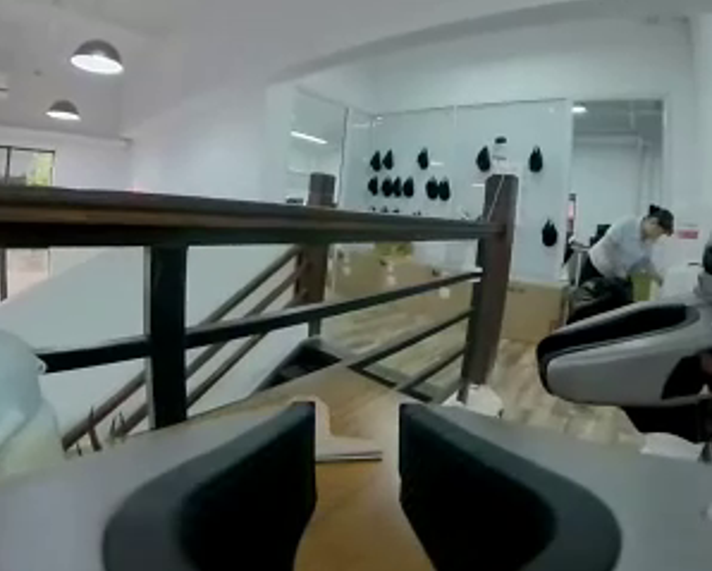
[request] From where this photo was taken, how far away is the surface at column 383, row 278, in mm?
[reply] It's roughly 3998 mm from the lens.
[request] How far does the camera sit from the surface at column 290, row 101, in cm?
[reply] That's 331.2 cm.
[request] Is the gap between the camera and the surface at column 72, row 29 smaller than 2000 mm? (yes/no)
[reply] no
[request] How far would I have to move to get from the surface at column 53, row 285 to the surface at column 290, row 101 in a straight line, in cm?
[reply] I get 276.9 cm.
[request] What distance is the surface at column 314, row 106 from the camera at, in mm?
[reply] 3857 mm, roughly.
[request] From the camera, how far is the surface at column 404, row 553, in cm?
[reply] 28.2 cm or so.
